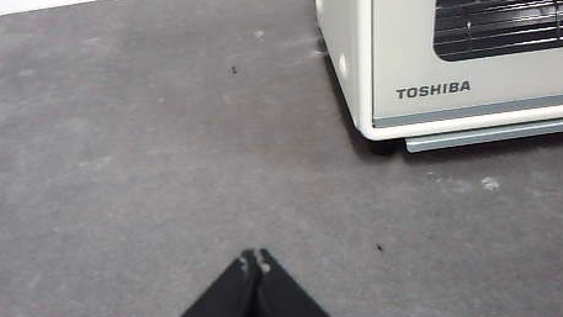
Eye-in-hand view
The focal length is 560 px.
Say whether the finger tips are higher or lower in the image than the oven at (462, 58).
The finger tips are lower in the image.
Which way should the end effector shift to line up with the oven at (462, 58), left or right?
The answer is right.
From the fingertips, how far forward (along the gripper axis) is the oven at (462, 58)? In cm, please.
That'd be 20.0 cm.
